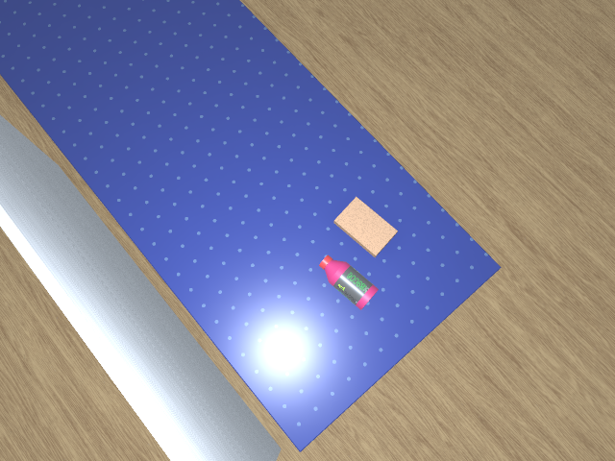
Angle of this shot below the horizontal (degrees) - 74°
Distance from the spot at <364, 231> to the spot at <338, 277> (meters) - 0.126 m
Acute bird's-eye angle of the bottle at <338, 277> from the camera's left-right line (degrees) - 41°
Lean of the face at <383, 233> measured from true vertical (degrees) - 90°
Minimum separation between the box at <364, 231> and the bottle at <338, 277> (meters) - 0.054 m
